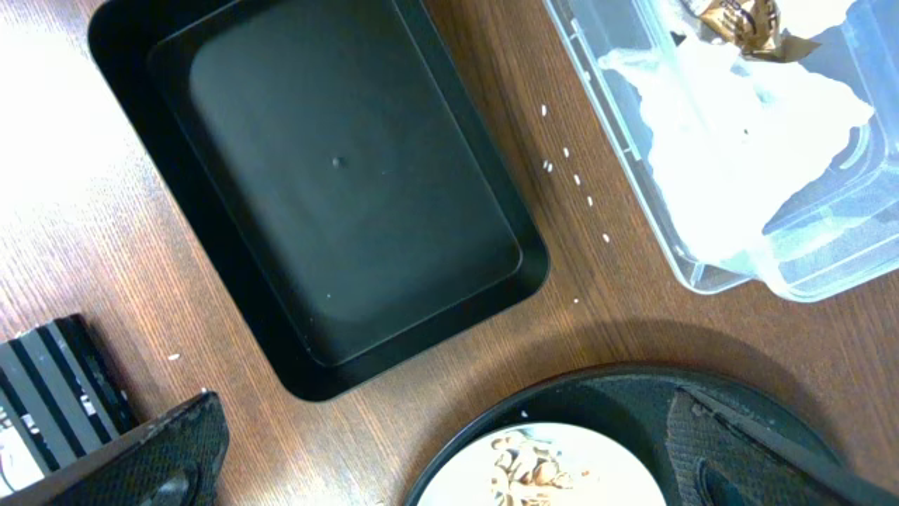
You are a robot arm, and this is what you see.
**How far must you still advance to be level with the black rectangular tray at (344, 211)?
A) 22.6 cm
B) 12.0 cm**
A

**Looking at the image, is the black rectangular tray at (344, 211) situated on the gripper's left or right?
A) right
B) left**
B

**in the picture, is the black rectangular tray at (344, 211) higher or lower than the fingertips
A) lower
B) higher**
B

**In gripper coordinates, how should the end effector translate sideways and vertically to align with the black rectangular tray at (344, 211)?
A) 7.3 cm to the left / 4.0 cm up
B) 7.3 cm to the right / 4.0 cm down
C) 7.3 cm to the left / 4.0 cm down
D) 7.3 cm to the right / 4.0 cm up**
C

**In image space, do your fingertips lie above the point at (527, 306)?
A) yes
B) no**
B

